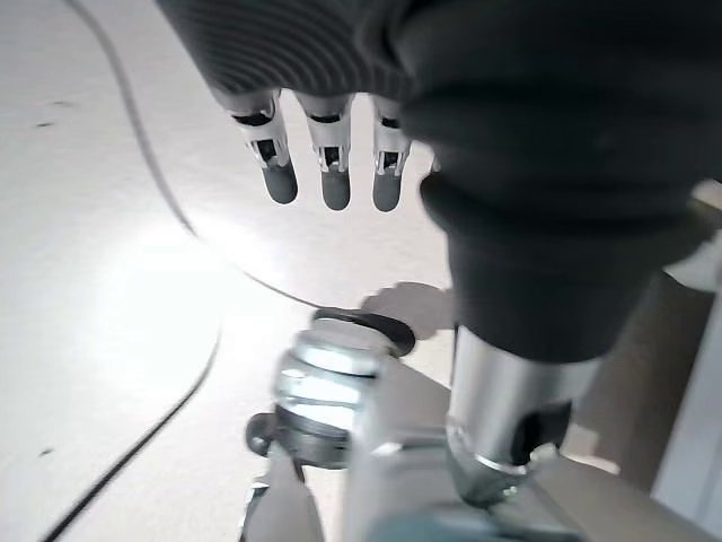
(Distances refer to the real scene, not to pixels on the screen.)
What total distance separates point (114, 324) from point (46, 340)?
0.348ft

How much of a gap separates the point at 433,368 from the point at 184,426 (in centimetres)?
45.8

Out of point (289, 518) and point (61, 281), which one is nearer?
point (289, 518)

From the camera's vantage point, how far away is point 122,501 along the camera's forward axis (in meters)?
0.577

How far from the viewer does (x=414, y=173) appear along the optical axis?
66.2 centimetres

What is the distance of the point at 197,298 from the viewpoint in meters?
0.580

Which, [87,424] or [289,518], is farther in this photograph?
[87,424]

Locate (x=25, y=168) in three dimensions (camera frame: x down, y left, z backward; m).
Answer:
(-0.202, 0.518, -0.551)

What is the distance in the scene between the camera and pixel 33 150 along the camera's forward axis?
0.551m

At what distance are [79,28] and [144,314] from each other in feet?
1.596

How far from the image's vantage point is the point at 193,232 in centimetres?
58.3

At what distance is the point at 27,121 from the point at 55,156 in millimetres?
72

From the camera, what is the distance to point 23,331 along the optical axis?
0.556 m

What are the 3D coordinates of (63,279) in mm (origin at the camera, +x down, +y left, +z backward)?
(-27, 463, -558)

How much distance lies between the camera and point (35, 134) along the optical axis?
55.2 centimetres

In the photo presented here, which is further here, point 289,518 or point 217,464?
point 217,464

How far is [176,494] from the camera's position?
58.5 centimetres

